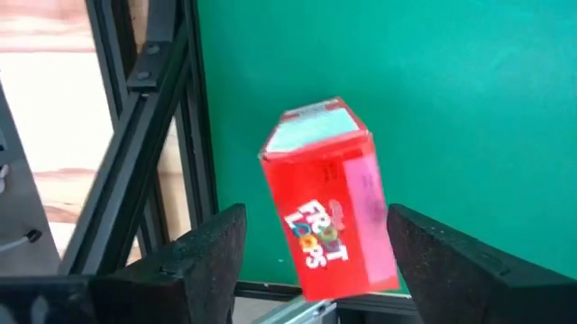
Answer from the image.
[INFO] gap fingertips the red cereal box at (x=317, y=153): 2.4 cm.
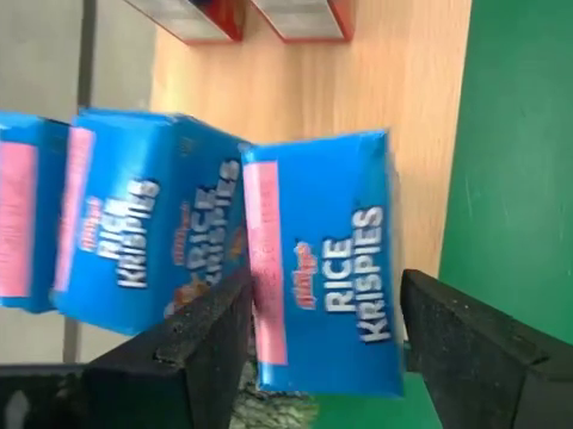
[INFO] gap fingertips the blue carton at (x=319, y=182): 3.1 cm.
